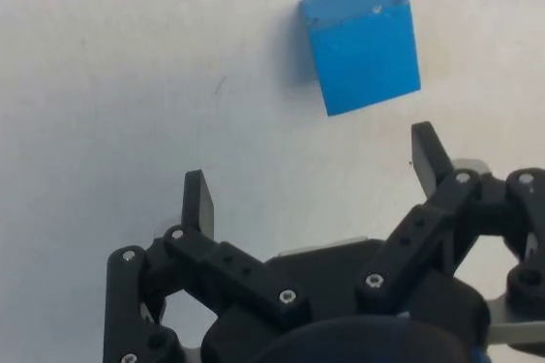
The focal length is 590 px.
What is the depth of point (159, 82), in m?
0.36
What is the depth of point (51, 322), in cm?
50.0
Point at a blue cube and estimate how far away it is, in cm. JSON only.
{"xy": [360, 52], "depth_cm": 29.5}
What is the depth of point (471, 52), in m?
0.35
